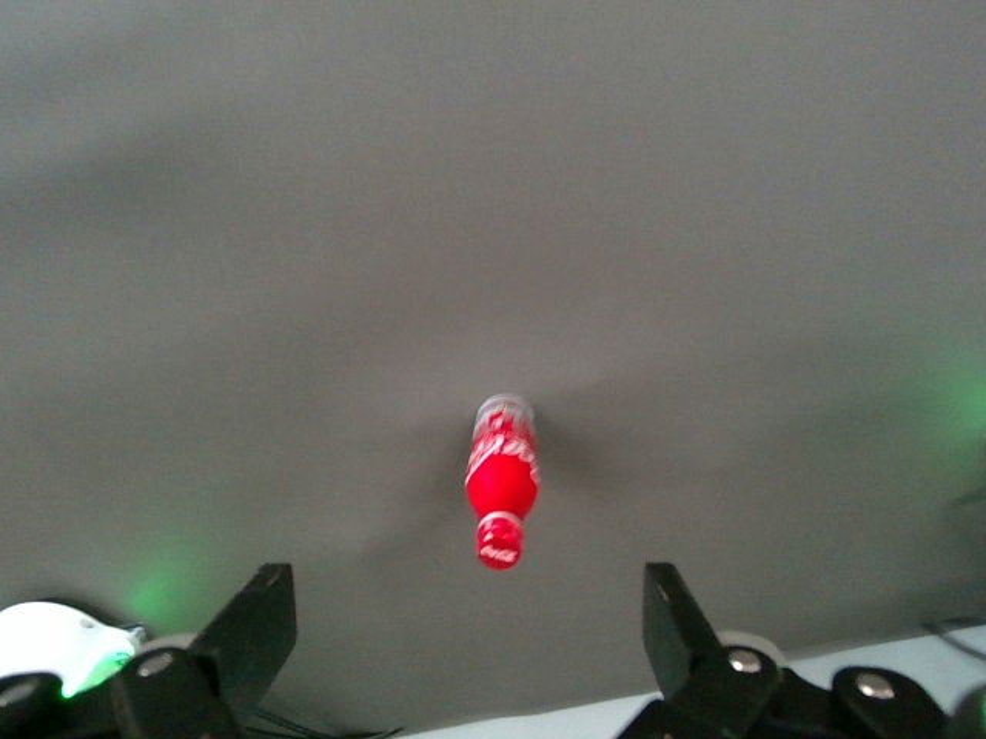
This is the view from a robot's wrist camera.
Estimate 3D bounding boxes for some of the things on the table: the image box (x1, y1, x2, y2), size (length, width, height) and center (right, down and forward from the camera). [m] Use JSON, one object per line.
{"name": "red coca-cola bottle", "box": [465, 394, 539, 570], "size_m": [0.046, 0.033, 0.198], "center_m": [0.007, 0.064, 0.425]}

